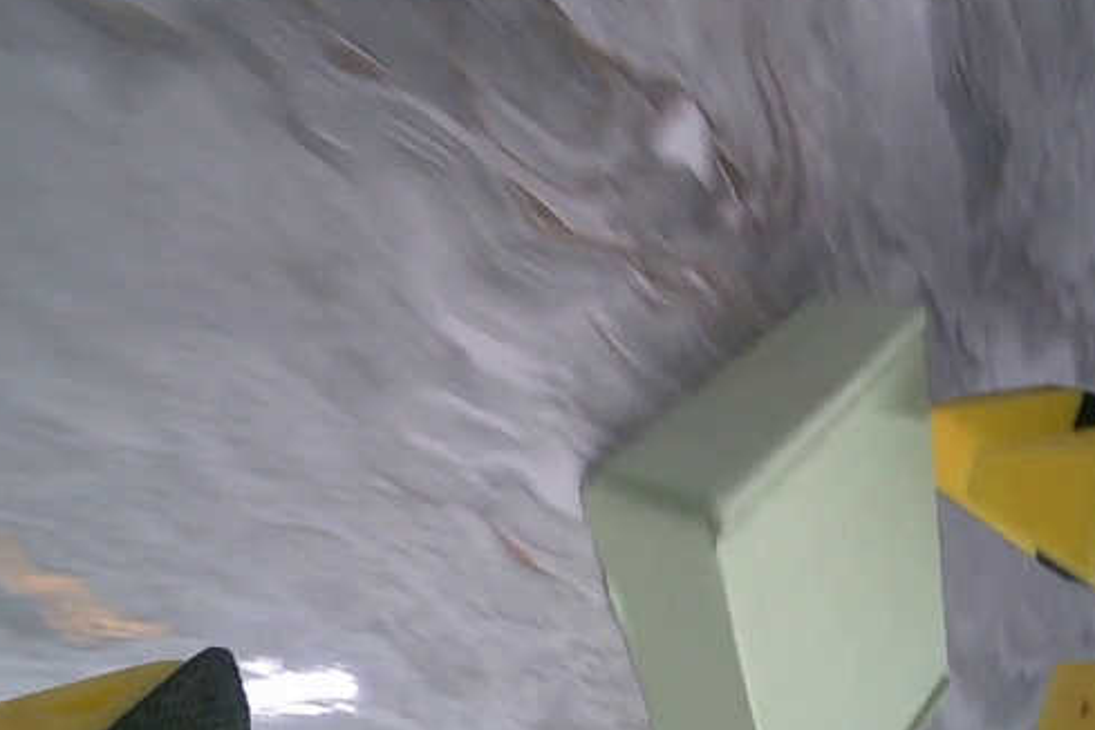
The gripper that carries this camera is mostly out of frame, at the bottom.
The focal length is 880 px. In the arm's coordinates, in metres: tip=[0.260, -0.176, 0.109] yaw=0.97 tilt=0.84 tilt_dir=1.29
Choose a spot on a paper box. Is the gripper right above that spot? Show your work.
Paper box: pixel (789, 601)
Going straight down, the gripper lands at: (241, 495)
Gap right in the image ≈ 0.120 m
Gap up in the image ≈ -0.049 m
Image right, in the arm's axes = (cos(yaw), sin(yaw)) = (cos(0.97), sin(0.97)) = (0.565, 0.825)
Image up, in the arm's axes = (-sin(yaw), cos(yaw)) = (-0.825, 0.565)
Move = gap right * image right + gap up * image up = 0.120 * (0.565, 0.825) + (-0.049) * (-0.825, 0.565) = (0.108, 0.071) m
Target = tip + move = (0.260, -0.176) + (0.108, 0.071) = (0.368, -0.105) m
Length of the move = sqrt(0.108^2 + 0.071^2) = 0.129 m
Lined up (within 0.02 m)? 0.129 >= 0.02, so no
